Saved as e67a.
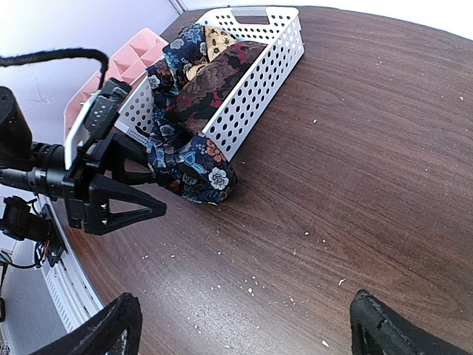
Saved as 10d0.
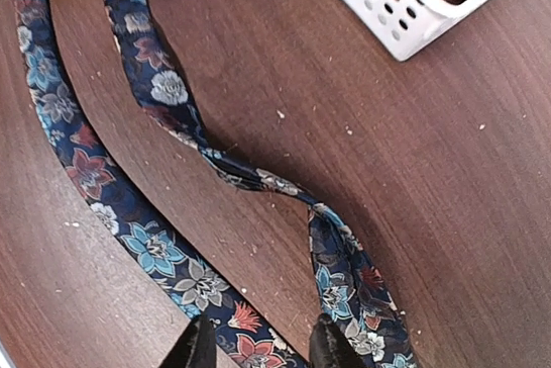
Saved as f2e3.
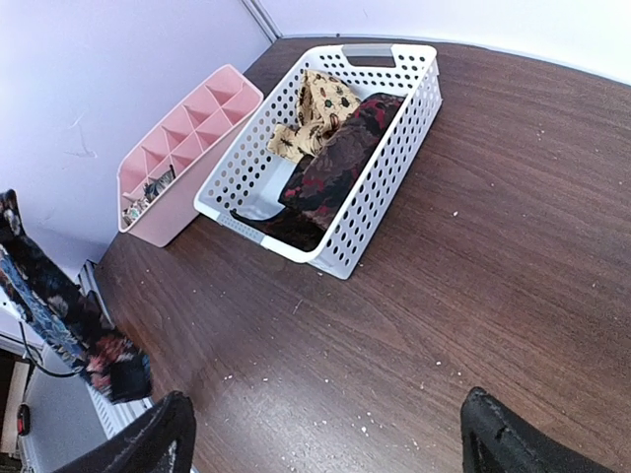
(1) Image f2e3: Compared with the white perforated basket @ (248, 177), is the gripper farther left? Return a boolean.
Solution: false
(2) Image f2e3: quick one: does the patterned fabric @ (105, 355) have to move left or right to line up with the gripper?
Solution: right
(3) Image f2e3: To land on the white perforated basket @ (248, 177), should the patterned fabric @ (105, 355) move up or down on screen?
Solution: up
